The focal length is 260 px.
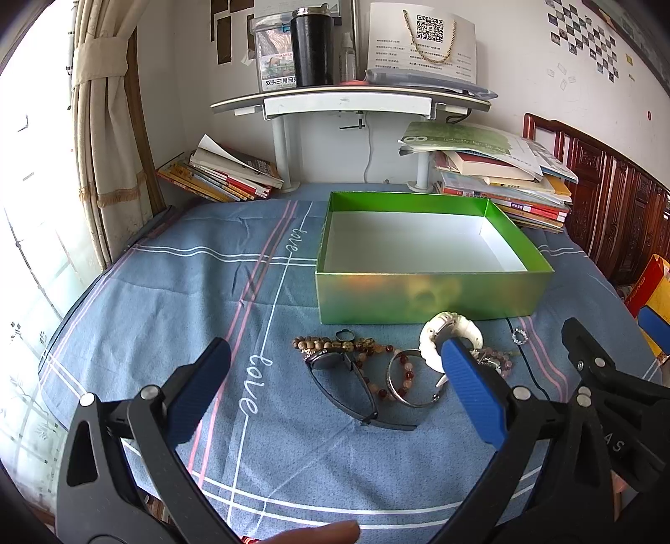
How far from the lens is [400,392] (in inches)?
8.14

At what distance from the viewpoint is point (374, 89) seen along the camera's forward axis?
0.30 metres

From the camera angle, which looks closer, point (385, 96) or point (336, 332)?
point (336, 332)

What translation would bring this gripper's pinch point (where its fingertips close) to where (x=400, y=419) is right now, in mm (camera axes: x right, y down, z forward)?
(56, 97, 57)

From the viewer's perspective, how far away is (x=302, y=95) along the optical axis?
307 millimetres

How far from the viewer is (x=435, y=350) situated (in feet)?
0.70

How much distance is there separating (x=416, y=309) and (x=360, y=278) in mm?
74

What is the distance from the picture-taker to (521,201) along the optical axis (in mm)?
411

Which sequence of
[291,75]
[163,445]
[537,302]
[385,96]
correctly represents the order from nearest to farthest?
[163,445] < [537,302] < [385,96] < [291,75]

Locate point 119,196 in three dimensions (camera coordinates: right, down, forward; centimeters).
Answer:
(-44.0, -14.1, 37.5)

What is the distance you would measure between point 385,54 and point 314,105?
24.0 centimetres

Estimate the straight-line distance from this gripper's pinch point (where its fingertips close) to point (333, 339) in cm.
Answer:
14.0

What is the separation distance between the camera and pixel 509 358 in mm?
220

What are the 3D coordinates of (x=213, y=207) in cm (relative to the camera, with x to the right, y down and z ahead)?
(-27.9, -13.4, 53.8)

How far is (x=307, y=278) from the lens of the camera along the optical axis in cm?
34.4

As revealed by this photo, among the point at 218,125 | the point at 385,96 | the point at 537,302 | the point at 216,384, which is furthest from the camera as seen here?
the point at 218,125

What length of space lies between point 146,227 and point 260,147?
358 mm

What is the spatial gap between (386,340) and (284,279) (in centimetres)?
15.9

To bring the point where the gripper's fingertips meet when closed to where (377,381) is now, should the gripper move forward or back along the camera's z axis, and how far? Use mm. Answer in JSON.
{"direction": "forward", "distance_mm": 90}

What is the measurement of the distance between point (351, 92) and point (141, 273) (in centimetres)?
45.1

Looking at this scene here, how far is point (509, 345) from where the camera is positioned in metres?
0.23

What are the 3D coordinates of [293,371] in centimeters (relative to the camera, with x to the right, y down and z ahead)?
(-4.0, 10.3, 23.3)

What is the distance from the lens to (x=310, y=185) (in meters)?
0.65

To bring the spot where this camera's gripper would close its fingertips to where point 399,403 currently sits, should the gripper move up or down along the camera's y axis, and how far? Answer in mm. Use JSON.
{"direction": "down", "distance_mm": 87}

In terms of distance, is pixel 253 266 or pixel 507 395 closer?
pixel 507 395

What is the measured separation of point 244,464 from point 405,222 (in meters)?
0.40

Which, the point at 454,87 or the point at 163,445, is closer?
the point at 163,445
